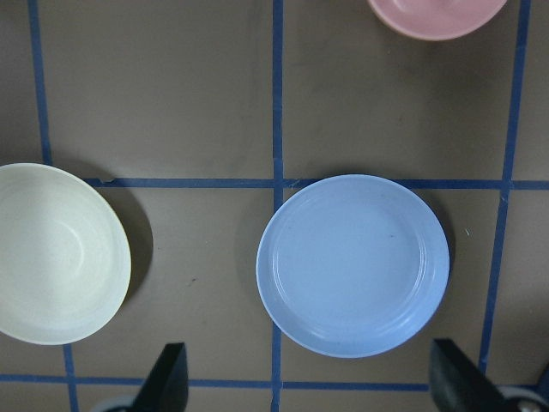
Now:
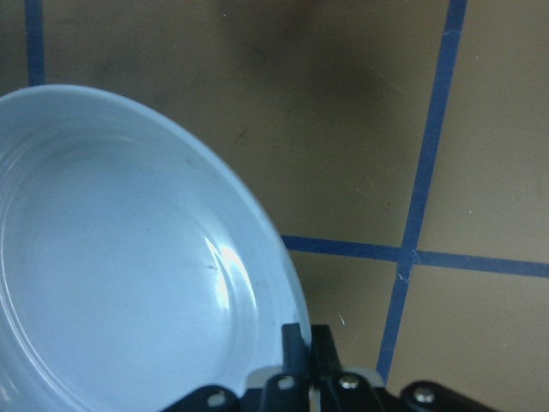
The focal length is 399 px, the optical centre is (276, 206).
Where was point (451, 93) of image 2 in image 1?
[523, 81]
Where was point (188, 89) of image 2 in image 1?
[367, 96]
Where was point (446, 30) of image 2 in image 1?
[517, 47]
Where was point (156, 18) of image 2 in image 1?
[349, 57]
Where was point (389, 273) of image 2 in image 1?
[495, 197]
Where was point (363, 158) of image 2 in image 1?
[474, 126]
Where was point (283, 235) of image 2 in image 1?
[427, 179]
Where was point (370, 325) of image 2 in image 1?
[485, 234]
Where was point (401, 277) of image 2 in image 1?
[503, 199]
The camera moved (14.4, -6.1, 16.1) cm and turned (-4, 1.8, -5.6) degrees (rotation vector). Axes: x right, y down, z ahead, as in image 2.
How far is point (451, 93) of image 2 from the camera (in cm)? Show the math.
Match in image 1: (523, 81)
Lens distortion: small
Without the rotation = (523, 81) rotated by (4, -1.8, 5.6) degrees = (524, 77)
Disparity in x = 524 - 451 = 73 px
Pixels from centre = 524 - 276 = 248 px
Depth = (focal length * move right - pixels from centre * move ahead) / disparity = (399 * 14.4 - 248 * 16.1) / 73 = (5745.6 - 3992.8) / 73 = 1752.8 / 73 = 24.0 cm
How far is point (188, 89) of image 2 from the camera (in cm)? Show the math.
Match in image 1: (367, 96)
Lens distortion: small
Without the rotation = (367, 96) rotated by (4, -1.8, 5.6) degrees = (367, 75)
Disparity in x = 367 - 188 = 179 px
Pixels from centre = 367 - 276 = 91 px
Depth = (focal length * move right - pixels from centre * move ahead) / disparity = (399 * 14.4 - 91 * 16.1) / 179 = (5745.6 - 1465.1) / 179 = 4280.5 / 179 = 23.9 cm
